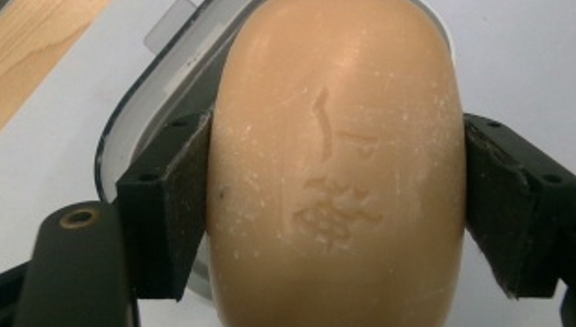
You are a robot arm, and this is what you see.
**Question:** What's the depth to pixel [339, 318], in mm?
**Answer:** 76 mm.

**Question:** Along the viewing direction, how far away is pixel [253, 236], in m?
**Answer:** 0.077 m.

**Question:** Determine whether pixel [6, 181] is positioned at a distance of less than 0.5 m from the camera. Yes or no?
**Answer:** Yes.

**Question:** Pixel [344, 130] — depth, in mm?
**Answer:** 75 mm.

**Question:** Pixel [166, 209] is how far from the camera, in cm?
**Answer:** 7.3 cm.

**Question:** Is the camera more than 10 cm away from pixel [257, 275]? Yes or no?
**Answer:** No.

